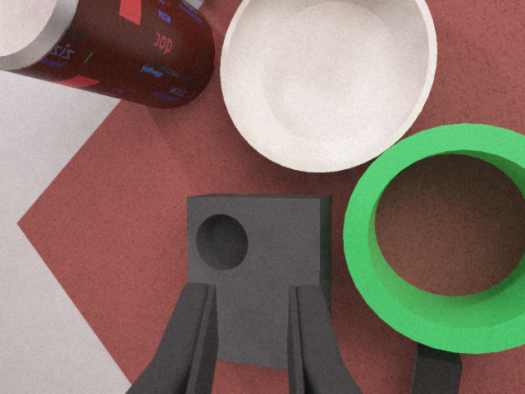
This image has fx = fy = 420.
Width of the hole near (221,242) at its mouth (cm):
3.0 centimeters
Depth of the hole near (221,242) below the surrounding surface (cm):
2.2 centimeters
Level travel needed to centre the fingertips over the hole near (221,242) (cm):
5.3 centimeters
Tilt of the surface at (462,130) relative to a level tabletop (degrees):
0°
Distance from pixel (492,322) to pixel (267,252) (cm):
10.6 centimeters
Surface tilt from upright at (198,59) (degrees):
0°
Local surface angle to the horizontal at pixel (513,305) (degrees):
90°
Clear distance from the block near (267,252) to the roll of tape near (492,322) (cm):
1.3 centimeters
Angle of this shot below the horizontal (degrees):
71°
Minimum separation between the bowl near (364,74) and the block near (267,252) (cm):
1.3 centimeters
